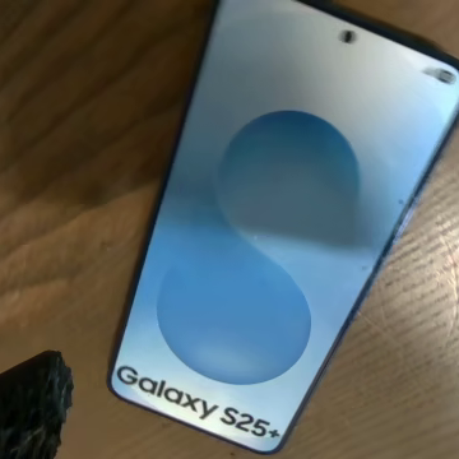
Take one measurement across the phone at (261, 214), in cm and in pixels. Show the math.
Actual size ≈ 7.4 cm
Edges: (168, 178), (381, 262)
Apparent size = √((381 - 168)² + (262 - 178)²) = 229 px
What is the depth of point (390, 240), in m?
0.131
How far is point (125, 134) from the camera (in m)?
0.137
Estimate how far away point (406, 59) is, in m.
0.113
